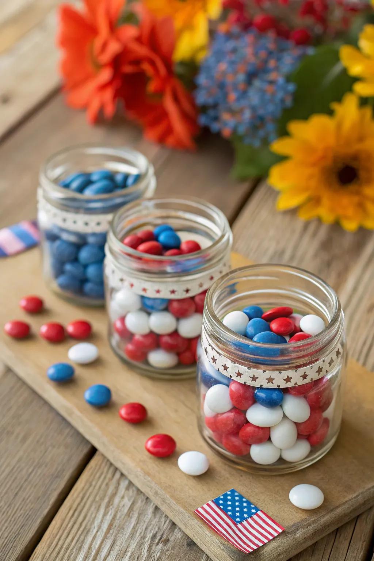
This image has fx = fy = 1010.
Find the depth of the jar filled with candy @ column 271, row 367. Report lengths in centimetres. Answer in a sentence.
It's roughly 42.3 centimetres from the lens.
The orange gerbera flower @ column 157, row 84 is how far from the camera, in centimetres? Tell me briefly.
About 65.2 centimetres.
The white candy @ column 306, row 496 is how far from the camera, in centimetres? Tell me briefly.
Roughly 43.3 centimetres from the viewpoint.
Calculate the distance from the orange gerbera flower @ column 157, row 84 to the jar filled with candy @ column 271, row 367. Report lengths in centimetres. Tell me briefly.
~28.6 centimetres
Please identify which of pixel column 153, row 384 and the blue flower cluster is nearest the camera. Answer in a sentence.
It looks like pixel column 153, row 384 is nearer.
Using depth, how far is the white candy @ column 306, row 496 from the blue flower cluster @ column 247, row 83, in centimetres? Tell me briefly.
Approximately 29.7 centimetres.
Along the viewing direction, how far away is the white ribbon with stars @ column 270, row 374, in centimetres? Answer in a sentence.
The depth is 42.4 centimetres.
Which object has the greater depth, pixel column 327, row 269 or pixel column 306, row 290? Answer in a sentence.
Pixel column 327, row 269 is the farther one.
